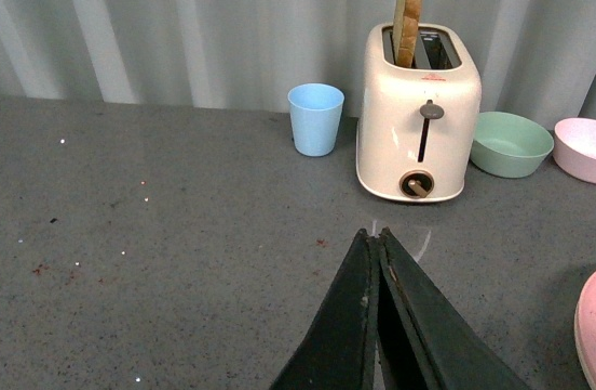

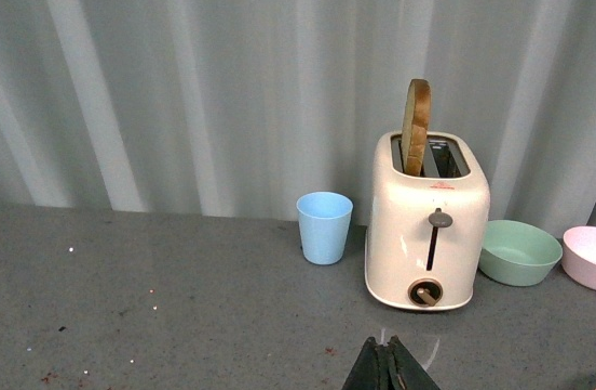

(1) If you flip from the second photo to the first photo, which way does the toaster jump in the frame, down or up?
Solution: up
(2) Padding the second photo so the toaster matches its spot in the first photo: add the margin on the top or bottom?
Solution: bottom
